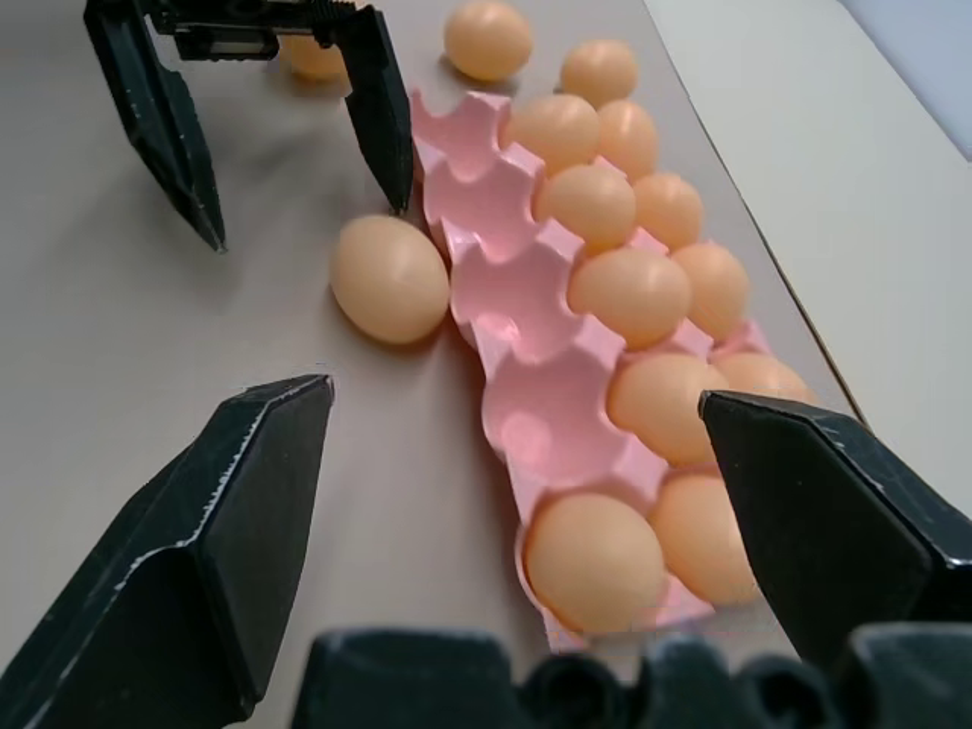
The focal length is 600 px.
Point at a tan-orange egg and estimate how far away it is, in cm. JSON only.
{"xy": [593, 555], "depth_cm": 16.0}
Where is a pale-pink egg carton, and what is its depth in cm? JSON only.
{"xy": [552, 357], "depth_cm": 19.7}
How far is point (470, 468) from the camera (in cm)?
20.1
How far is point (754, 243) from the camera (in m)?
0.34
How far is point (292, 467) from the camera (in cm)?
8.2
